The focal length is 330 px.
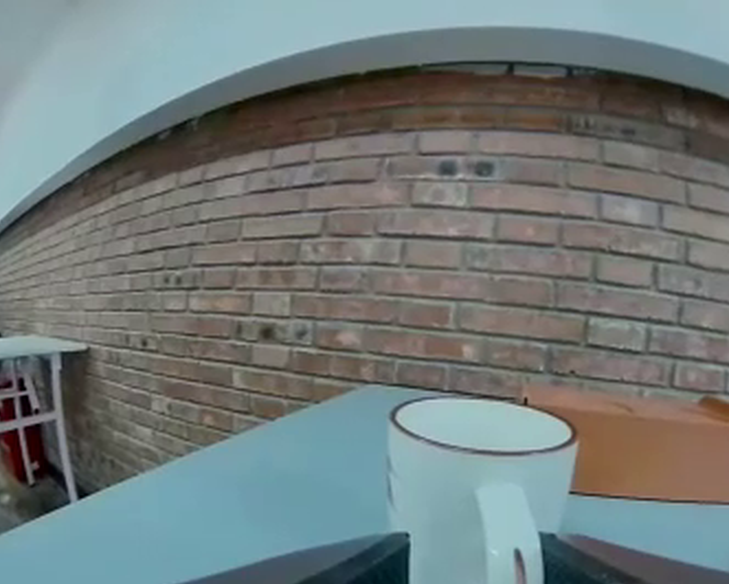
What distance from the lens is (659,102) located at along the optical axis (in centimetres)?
48.3

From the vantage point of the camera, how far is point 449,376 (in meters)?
0.59

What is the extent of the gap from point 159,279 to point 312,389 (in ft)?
2.01

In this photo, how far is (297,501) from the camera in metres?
0.21

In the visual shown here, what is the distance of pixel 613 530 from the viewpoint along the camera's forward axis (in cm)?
14.1

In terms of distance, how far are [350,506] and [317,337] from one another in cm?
52.5

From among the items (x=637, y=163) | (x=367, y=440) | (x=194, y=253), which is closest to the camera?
(x=367, y=440)

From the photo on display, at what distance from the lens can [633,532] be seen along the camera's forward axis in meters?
0.13

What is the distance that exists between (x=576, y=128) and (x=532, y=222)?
218mm

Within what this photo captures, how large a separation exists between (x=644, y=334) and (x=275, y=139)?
91.4cm

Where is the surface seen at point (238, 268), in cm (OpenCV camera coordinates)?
(-30.4, -6.1, 83.7)

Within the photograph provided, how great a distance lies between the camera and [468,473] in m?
0.08

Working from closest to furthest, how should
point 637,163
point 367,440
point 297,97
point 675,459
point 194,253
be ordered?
1. point 675,459
2. point 367,440
3. point 637,163
4. point 297,97
5. point 194,253

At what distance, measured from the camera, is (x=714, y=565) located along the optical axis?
80mm

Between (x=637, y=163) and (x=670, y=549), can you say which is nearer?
(x=670, y=549)

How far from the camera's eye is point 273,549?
0.16 metres

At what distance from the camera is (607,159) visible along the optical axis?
0.52m

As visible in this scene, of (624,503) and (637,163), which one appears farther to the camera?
(637,163)

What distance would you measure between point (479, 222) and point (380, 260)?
20.4 centimetres

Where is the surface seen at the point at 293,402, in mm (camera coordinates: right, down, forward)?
(-167, 239, 730)

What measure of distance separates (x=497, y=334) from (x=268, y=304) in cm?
50.7

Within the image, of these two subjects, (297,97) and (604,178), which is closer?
(604,178)

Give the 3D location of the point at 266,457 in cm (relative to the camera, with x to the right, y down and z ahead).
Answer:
(-9.7, 14.6, 28.7)
